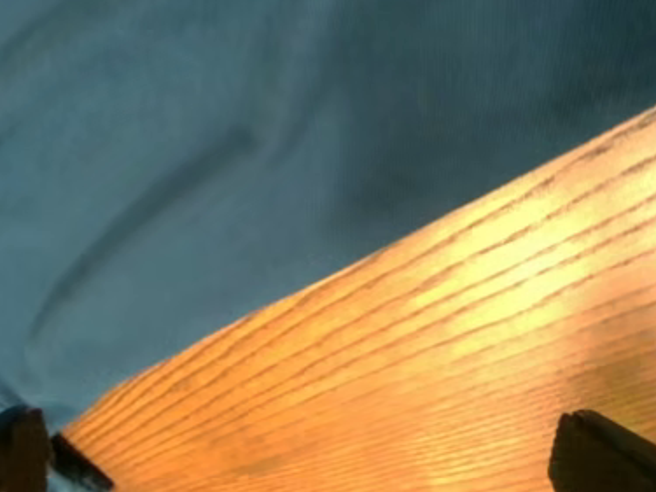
### Depth to pixel (x=69, y=6), please. Answer in millimeters. Format: JSON
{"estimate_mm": 195}

### How far from the camera would you say pixel (x=471, y=212) is? Answer in millimeters. Format: JSON
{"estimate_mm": 203}

### What's the distance to pixel (x=523, y=30) from the camera position? Answer in millimeters. Format: JSON
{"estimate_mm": 162}

### Could you figure out which of pixel (x=502, y=35) and pixel (x=438, y=230) is farther away? Format: JSON
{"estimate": "pixel (x=438, y=230)"}

### Are the camera and pixel (x=641, y=478) separated by more than 50 mm? Format: JSON
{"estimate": true}

### quick q: pixel (x=530, y=188) under 500 mm from the cam? Format: JSON
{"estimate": true}

### How far apart, point to point, are pixel (x=438, y=230) and pixel (x=641, y=478)? Answer in millimeters. Format: JSON
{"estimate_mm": 140}

